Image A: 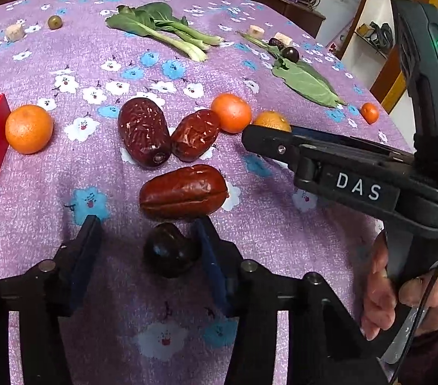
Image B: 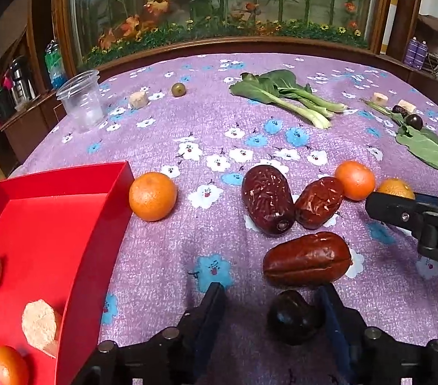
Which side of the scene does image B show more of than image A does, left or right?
left
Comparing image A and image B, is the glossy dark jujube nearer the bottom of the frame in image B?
yes
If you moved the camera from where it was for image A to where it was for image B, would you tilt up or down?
up
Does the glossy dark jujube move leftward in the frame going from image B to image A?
yes
